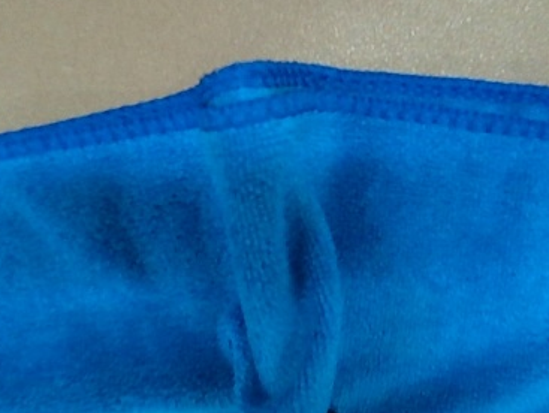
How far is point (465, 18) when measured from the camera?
137 mm

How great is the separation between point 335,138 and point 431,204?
2.9 centimetres

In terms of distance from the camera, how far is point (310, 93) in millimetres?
140

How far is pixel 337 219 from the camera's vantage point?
0.468 feet

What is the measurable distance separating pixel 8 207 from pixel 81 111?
0.03 meters

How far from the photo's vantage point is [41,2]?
147 mm

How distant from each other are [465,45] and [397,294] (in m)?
0.06

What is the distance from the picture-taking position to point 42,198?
148 millimetres

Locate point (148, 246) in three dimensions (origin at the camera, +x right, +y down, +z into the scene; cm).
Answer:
(-3.1, 1.0, 14.8)

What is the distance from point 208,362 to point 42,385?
4.2 cm

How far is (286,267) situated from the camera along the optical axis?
5.59 inches

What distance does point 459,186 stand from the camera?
139mm

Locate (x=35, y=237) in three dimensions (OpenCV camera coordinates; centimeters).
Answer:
(-5.9, 0.8, 15.0)

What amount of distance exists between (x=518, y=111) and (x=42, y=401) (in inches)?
5.48

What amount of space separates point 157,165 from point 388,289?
64 millimetres

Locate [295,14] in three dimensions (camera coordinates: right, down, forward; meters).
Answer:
(0.005, -0.046, 0.141)

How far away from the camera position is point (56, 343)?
6.03 inches

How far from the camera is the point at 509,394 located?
14.1 cm
